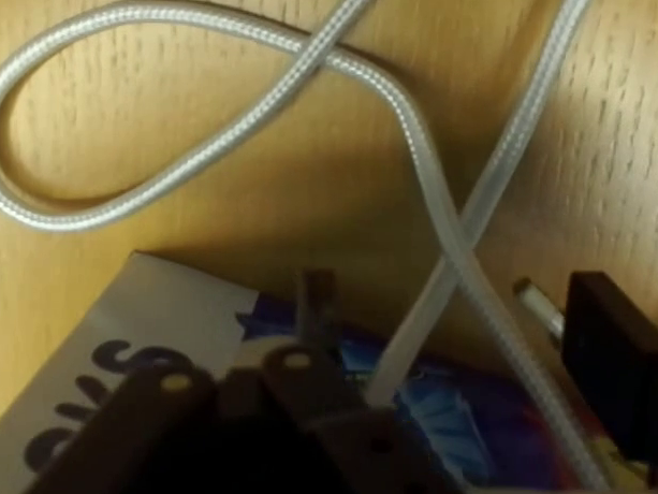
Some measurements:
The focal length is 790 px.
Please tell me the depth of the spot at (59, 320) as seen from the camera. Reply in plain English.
0.246m or so.
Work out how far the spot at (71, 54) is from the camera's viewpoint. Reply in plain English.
About 0.213m from the camera.
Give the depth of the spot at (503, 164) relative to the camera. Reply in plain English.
It's about 0.210m away.
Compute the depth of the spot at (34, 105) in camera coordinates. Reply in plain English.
Around 0.220m.
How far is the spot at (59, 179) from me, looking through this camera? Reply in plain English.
I'd estimate 0.228m.
